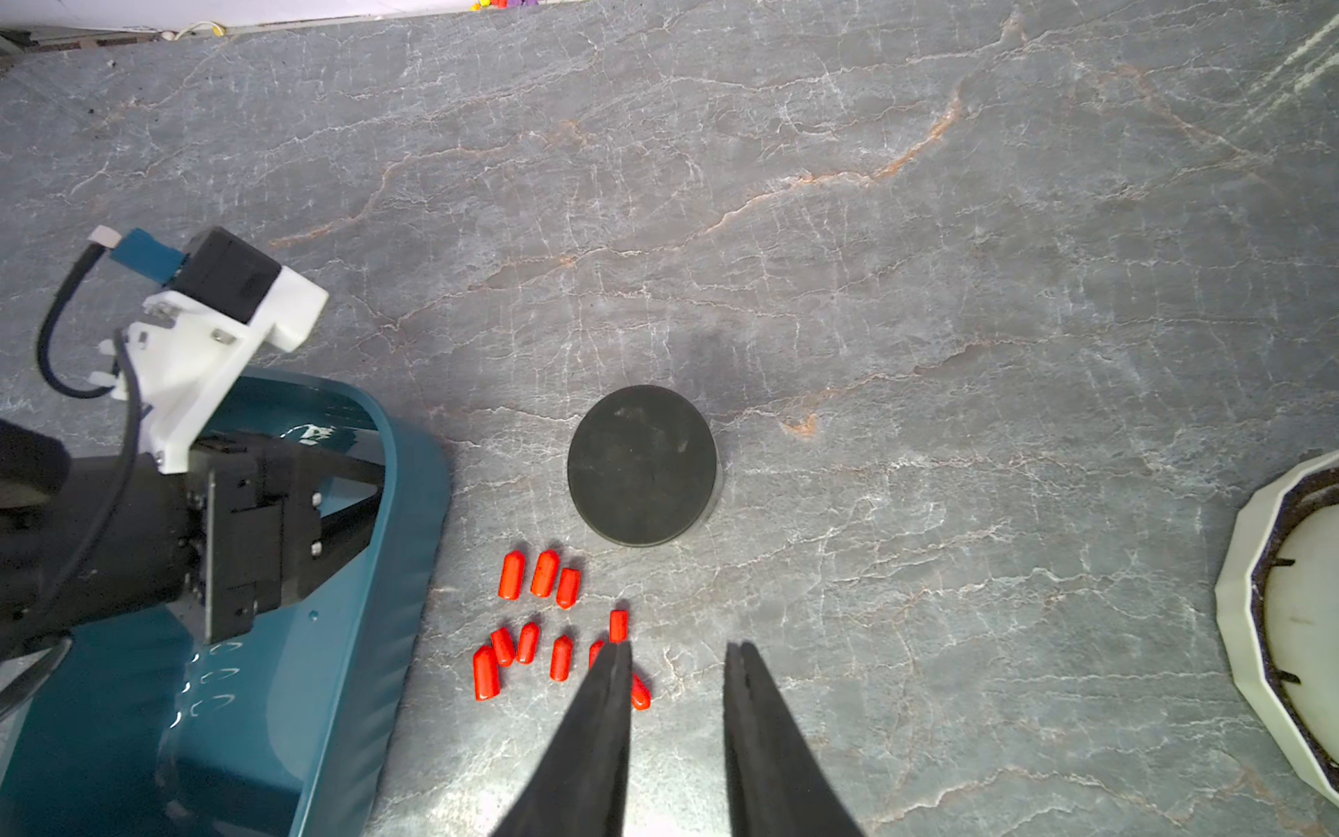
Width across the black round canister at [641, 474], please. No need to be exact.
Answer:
69 mm.
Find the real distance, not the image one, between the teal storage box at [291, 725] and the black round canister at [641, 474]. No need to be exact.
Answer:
251 mm.
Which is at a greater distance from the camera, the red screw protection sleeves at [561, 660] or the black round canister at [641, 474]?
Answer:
The red screw protection sleeves.
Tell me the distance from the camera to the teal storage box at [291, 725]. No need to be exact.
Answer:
264 mm.
